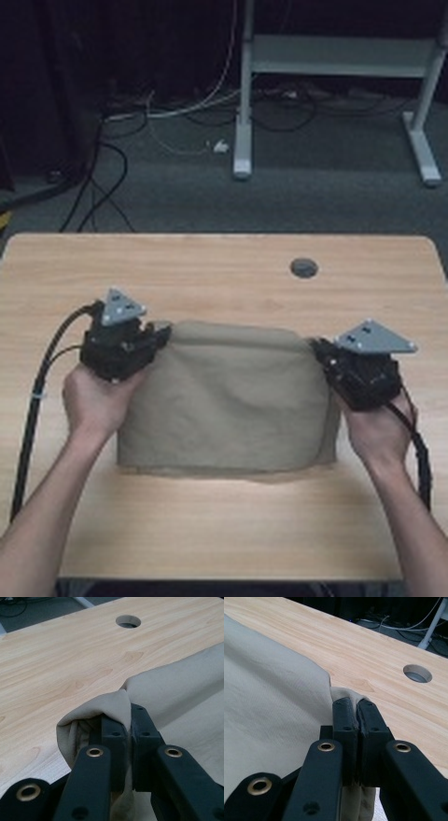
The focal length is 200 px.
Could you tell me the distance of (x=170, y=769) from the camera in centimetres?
6.5

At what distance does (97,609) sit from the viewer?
0.419 metres

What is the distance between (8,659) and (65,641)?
0.318 ft

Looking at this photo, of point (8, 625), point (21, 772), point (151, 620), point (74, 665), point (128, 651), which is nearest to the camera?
point (21, 772)

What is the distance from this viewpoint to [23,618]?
1.557 metres

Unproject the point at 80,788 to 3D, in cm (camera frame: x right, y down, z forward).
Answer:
(-0.9, 2.2, 5.5)

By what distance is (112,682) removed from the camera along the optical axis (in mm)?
292

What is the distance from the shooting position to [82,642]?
347mm

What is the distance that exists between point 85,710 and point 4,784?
0.507 feet

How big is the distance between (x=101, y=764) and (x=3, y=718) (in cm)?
21.9

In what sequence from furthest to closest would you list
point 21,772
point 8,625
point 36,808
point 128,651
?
point 8,625, point 128,651, point 21,772, point 36,808

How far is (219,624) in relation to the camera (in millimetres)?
410

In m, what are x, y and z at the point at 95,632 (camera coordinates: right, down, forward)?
(-0.030, -0.138, 0.367)

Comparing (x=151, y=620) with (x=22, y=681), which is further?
(x=151, y=620)

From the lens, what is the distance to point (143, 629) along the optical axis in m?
0.384

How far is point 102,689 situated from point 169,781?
0.750ft

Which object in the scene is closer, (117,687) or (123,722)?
(123,722)

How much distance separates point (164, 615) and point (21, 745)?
371 millimetres

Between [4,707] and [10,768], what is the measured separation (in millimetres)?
85

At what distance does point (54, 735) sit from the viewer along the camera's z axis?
0.233m

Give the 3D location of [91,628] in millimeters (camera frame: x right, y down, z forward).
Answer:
(-40, -150, 376)

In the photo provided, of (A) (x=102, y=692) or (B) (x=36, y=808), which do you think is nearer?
(B) (x=36, y=808)

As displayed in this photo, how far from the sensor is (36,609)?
1.661m
